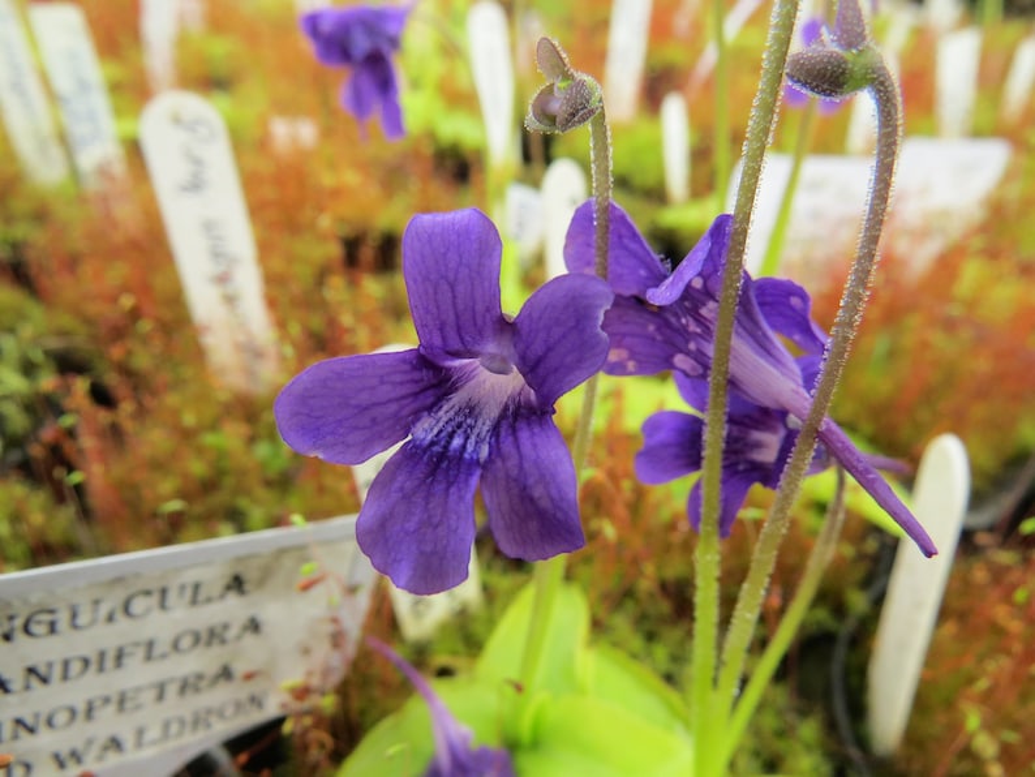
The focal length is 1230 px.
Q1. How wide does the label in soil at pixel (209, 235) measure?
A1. approx. 1.7 centimeters

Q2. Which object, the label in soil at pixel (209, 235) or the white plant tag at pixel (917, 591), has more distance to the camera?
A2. the label in soil

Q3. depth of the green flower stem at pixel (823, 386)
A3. approx. 14.6 centimeters

